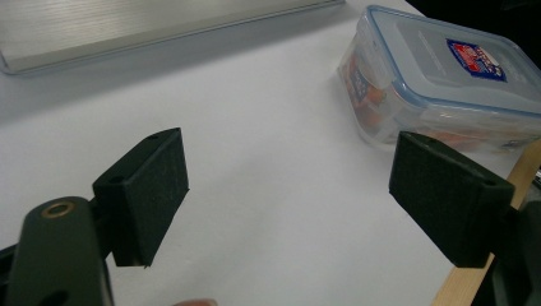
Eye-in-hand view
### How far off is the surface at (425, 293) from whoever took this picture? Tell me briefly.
Its depth is about 19.2 cm.

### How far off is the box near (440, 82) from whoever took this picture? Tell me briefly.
Its depth is about 21.2 cm.

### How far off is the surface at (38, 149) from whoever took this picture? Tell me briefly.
Its depth is about 17.2 cm.

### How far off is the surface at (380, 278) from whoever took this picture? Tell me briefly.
Its depth is about 18.9 cm.

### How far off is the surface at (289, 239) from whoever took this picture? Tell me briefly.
Its depth is about 18.7 cm.

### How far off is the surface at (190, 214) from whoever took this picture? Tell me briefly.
Its depth is about 17.7 cm.

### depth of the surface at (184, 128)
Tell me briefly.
Close to 21.2 cm.

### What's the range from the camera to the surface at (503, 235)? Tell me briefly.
Somewhere near 7.5 cm.

